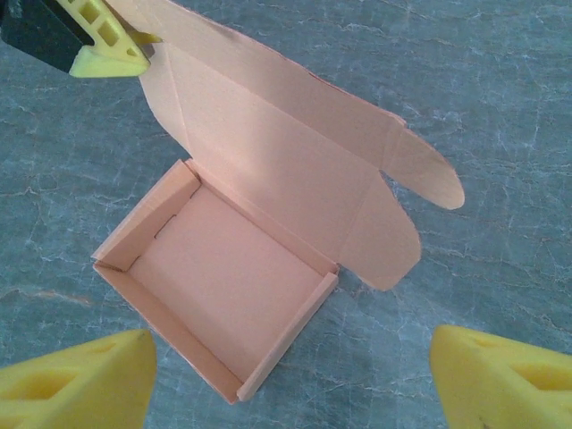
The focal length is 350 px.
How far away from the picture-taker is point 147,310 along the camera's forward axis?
10.02 inches

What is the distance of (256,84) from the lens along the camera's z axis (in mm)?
153

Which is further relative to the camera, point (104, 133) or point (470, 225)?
point (104, 133)

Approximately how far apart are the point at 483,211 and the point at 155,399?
11.58 inches

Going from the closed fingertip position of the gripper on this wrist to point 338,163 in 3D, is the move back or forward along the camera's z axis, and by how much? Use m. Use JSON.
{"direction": "forward", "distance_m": 0.061}

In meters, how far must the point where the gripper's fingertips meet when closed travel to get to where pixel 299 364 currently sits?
0.181

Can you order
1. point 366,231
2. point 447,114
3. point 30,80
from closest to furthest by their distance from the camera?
1. point 366,231
2. point 447,114
3. point 30,80

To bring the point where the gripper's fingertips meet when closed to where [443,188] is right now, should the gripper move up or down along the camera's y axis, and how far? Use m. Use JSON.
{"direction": "up", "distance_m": 0.044}

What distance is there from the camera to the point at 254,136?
0.187 metres

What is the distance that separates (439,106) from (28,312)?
40.0 centimetres

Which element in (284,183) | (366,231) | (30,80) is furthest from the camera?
(30,80)

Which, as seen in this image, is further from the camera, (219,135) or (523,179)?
(523,179)

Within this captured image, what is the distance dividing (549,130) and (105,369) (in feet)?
1.188

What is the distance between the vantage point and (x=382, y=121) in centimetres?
12.2

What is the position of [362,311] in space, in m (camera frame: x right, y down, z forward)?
(0.055, 0.076, 0.265)

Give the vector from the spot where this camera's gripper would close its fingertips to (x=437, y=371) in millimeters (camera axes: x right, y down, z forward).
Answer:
(38, 7, -3)

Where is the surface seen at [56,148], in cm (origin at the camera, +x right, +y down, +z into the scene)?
(-23.2, -6.3, 34.5)

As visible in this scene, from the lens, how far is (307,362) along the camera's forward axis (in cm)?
25.6

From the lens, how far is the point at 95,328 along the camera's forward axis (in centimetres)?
28.0

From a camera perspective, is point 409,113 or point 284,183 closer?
point 284,183

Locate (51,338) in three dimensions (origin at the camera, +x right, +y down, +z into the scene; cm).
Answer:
(-19.4, 10.3, 28.1)

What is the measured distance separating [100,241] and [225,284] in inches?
4.81

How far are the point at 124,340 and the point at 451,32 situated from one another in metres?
0.390

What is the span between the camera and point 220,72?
16.7cm

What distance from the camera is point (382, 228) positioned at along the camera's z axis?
0.167 metres

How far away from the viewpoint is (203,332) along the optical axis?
0.884ft

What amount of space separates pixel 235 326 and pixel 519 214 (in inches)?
9.53
